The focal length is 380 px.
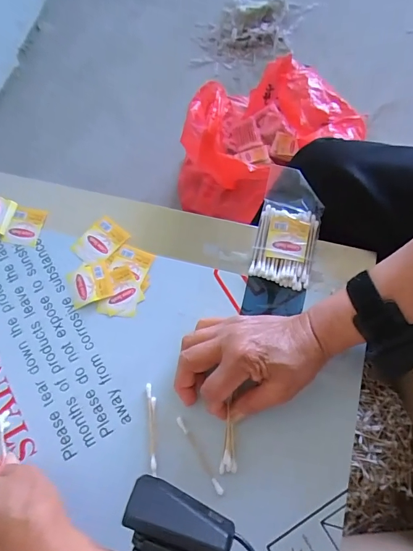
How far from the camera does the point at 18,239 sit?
16.38 inches

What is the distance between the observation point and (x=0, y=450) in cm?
33.9

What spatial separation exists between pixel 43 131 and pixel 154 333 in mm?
951

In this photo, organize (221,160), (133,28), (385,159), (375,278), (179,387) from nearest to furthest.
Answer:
(375,278)
(179,387)
(385,159)
(221,160)
(133,28)

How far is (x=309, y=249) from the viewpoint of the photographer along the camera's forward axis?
15.29 inches

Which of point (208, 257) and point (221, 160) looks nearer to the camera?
point (208, 257)

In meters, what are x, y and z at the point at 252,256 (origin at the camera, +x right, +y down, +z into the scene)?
(0.048, -0.019, 0.394)

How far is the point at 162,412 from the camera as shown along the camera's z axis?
1.147 ft

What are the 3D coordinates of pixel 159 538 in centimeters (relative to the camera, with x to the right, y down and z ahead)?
(-2.9, 16.4, 23.4)

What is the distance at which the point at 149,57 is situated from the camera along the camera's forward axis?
113.7 centimetres

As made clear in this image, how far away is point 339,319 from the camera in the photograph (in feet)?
1.027

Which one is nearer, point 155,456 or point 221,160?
point 155,456

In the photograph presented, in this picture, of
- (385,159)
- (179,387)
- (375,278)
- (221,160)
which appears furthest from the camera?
(221,160)

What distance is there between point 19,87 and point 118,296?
98.4cm

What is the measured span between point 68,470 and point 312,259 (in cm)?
30.3

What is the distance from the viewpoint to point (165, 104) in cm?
109.2

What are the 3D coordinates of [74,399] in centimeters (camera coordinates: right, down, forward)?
(-12.5, 11.8, 36.0)

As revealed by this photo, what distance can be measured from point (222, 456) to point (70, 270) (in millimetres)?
236

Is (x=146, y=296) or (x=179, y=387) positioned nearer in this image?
(x=179, y=387)

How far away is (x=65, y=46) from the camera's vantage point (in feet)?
3.774

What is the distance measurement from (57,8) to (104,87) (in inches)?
11.29

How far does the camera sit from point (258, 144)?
2.686 ft

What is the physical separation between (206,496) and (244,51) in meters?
1.135
